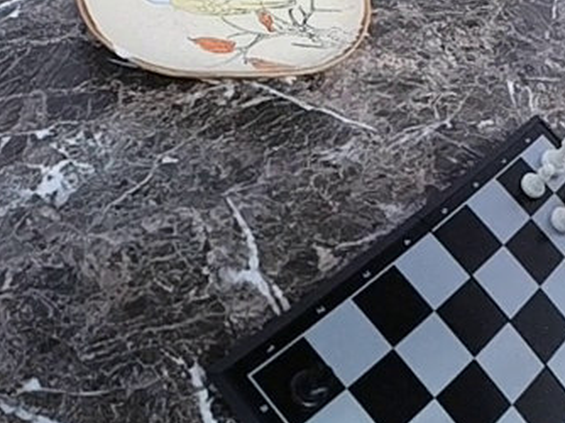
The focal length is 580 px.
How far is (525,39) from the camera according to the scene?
1.452 ft

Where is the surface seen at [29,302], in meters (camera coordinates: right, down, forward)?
(-0.123, 0.044, 0.263)

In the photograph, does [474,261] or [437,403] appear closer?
[437,403]

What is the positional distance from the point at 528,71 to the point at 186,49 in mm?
262

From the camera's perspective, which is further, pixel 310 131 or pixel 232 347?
pixel 310 131

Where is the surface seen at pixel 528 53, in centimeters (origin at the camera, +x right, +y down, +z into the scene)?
(20.1, -12.9, 43.4)

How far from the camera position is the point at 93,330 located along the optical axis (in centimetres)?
26.3

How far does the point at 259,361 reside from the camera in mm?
255

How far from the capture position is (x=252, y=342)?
0.26m

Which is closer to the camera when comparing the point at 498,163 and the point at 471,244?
the point at 471,244

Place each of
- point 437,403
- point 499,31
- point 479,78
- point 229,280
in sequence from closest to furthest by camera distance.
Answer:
1. point 437,403
2. point 229,280
3. point 479,78
4. point 499,31

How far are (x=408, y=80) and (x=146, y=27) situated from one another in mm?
177

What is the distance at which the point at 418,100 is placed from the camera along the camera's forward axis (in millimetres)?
379

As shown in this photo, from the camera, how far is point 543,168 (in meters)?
0.33

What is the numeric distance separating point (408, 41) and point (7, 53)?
27.7cm

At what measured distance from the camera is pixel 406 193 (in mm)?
338

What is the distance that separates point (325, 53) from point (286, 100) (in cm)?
4.0

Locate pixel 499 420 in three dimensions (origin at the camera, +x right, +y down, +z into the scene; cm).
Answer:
(11.0, 10.0, 26.2)

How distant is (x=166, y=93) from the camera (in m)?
0.34

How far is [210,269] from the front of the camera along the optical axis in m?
0.29

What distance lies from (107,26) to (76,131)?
0.229 feet

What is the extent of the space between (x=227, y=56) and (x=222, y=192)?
0.305 feet

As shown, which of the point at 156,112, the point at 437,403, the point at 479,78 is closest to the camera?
the point at 437,403
